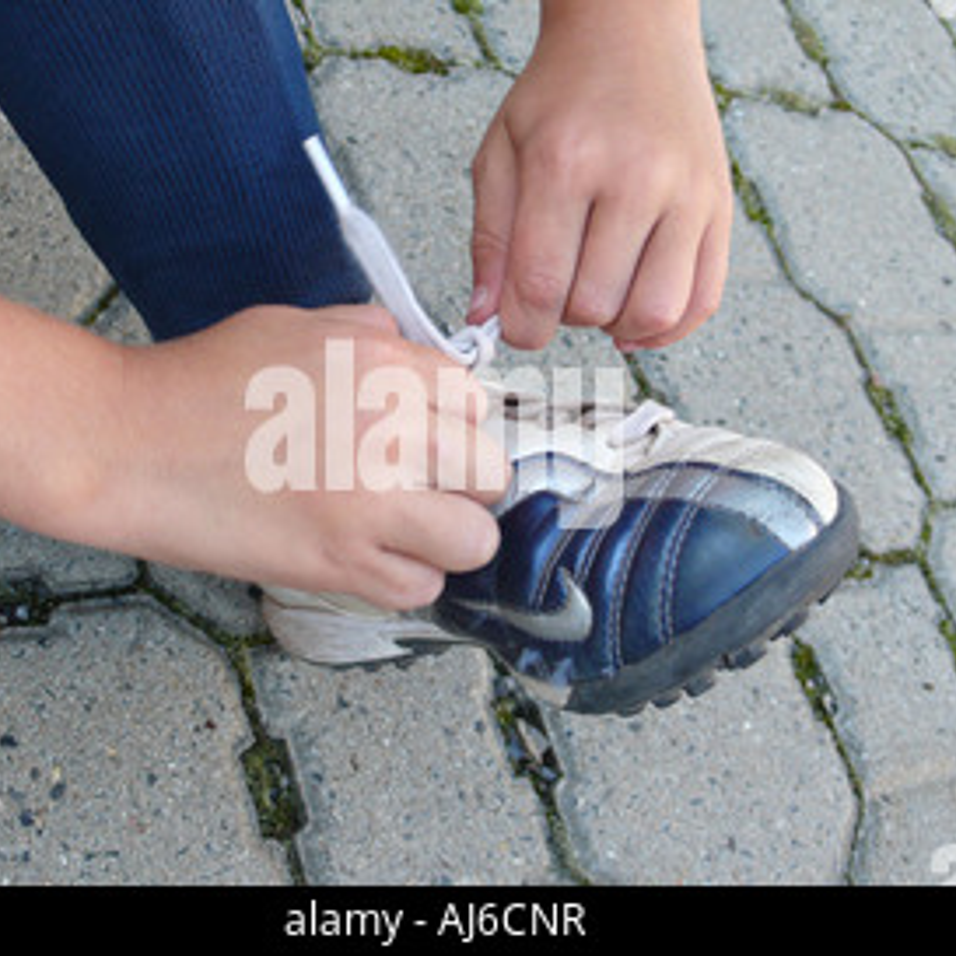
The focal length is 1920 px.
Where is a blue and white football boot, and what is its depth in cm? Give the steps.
Position in the image: (600, 541)
Edge pixels: (271, 590), (831, 583)
Apparent span = sqrt((831 - 271)^2 + (590 - 583)^2) = 560 px
Real span ≈ 19.8 cm
Distance = focal length * real span / apparent span = 1920 * 19.8 / 560 = 67.9 cm
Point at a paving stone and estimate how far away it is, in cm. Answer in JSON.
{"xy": [26, 754], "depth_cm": 74.1}
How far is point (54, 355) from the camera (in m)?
0.569
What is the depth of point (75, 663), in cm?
76.6
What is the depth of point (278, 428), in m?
0.579
